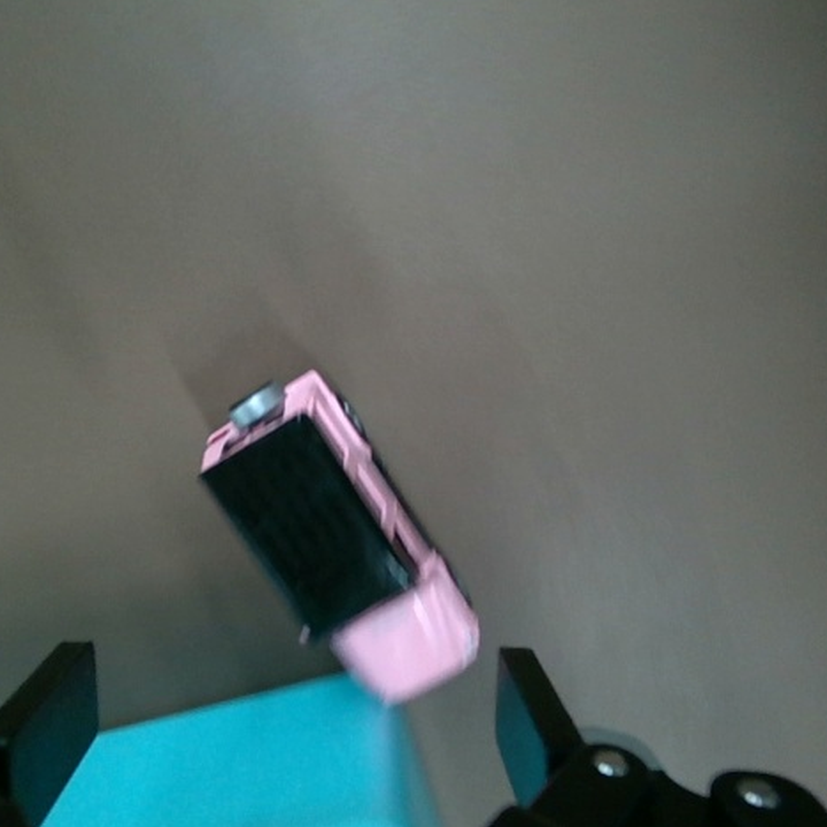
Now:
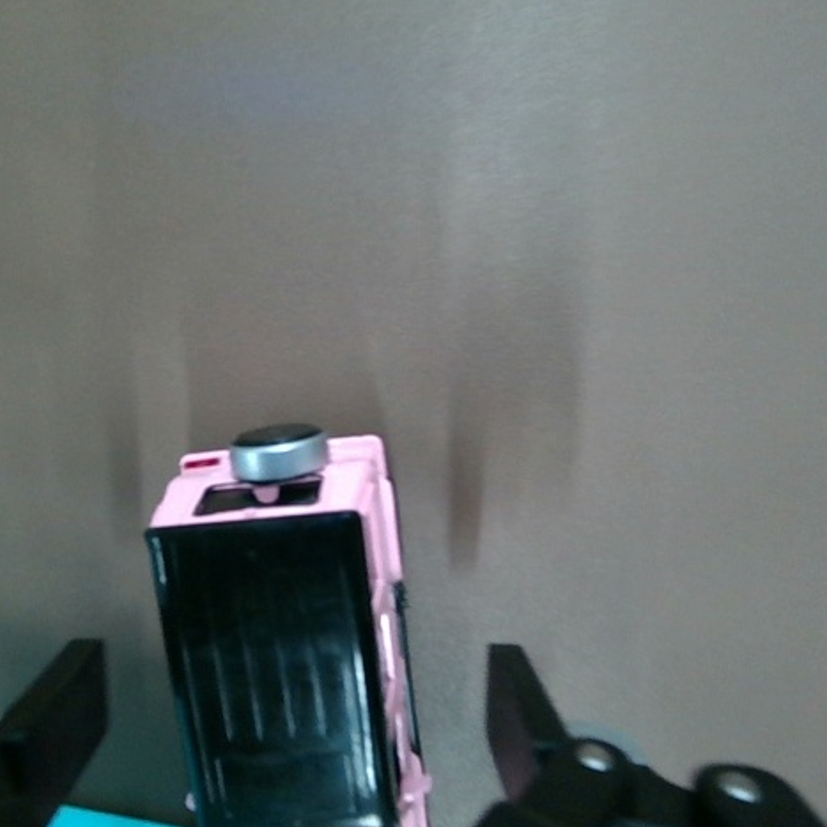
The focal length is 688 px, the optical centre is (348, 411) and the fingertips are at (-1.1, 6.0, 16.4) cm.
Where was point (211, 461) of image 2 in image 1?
[224, 432]
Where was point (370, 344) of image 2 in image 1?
[271, 301]
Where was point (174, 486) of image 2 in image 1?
[207, 453]
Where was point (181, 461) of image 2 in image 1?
[208, 440]
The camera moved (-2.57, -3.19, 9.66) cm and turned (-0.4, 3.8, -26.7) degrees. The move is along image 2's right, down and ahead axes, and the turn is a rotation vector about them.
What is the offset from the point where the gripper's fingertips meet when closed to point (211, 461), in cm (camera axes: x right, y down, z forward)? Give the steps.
Match in image 1: (224, 432)
Lens distortion: small
With the camera's turn undone = (224, 432) rotated by (0.4, -3.8, 26.7) degrees = (183, 358)
Shift in y = 358 - 461 = -103 px
Pixels from centre = 358 - 411 = -53 px
Depth = (focal length · move down - pixels from centre · move ahead) / shift = (688 · (-3.19) - (-53) · 9.66) / (-103) = (-2194.72 - (-511.98)) / (-103) = -1682.74 / (-103) = 16.3 cm
Right of the camera = (x - centre x) · depth / focal length = (211 - 348) · 16.3 / 688 = -3.2 cm
Down from the camera = (y - centre y) · depth / focal length = (461 - 411) · 16.3 / 688 = 1.2 cm
From the fingertips = (right, down, depth) - fingertips = (-3.2, 1.2, 16.3) - (-1.1, 6.0, 16.4) = (-2.1, -4.8, -0.1) cm
If I closed now, would that point be between the fingertips? no
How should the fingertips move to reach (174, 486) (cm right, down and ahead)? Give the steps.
Match in image 1: (207, 453)
Lens distortion: small
With the camera's turn undone = (207, 453) rotated by (0.4, -3.8, 26.7) degrees = (158, 370)
Shift in y = 370 - 486 = -116 px
Pixels from centre = 370 - 411 = -41 px
Depth = (focal length · move down - pixels from centre · move ahead) / shift = (688 · (-3.19) - (-41) · 9.66) / (-116) = (-2194.72 - (-396.06)) / (-116) = -1798.66 / (-116) = 15.5 cm
Right of the camera = (x - centre x) · depth / focal length = (174 - 348) · 15.5 / 688 = -3.9 cm
Down from the camera = (y - centre y) · depth / focal length = (486 - 411) · 15.5 / 688 = 1.7 cm
From the fingertips = (right, down, depth) - fingertips = (-3.9, 1.7, 15.5) - (-1.1, 6.0, 16.4) = (-2.8, -4.3, -0.9) cm
If I closed now, would that point be between the fingertips? no
